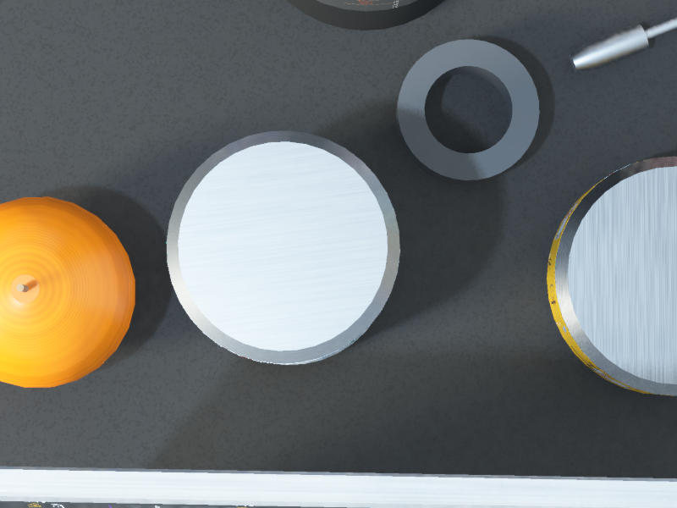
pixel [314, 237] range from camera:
61.4 centimeters
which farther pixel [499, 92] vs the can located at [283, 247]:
pixel [499, 92]
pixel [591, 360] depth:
69.0 centimeters
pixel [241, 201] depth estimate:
61.5 centimeters
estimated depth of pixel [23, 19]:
72.9 centimeters
